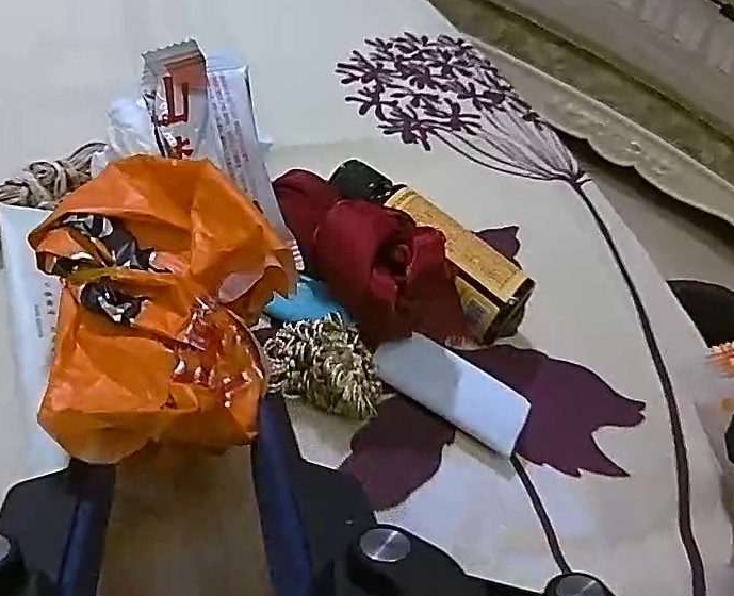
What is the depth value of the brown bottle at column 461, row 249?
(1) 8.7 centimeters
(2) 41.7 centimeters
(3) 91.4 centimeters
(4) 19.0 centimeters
4
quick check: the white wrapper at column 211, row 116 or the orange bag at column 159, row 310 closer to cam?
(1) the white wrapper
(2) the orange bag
2
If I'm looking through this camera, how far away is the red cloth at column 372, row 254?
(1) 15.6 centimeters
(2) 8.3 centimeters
1
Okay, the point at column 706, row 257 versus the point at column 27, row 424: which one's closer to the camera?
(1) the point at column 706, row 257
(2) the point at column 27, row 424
2
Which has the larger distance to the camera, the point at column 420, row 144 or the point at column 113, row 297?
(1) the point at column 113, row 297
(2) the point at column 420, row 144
2
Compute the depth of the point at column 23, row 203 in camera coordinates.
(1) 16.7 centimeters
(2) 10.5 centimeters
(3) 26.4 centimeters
1
